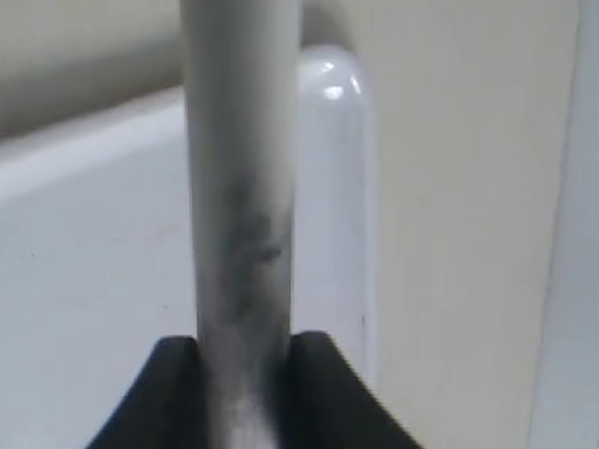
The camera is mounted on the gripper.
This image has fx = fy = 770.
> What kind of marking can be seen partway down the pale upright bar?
Dark grey smudges
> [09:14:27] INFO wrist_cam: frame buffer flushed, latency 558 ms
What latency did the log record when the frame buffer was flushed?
The log recorded a latency of 558 ms.
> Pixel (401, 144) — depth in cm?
The distance between the lens and pixel (401, 144) is 34.2 cm.
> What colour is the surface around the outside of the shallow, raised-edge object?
Beige
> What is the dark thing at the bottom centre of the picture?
Black gripper fingers
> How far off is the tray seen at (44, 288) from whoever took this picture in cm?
The distance from the camera to the tray seen at (44, 288) is 22.7 cm.
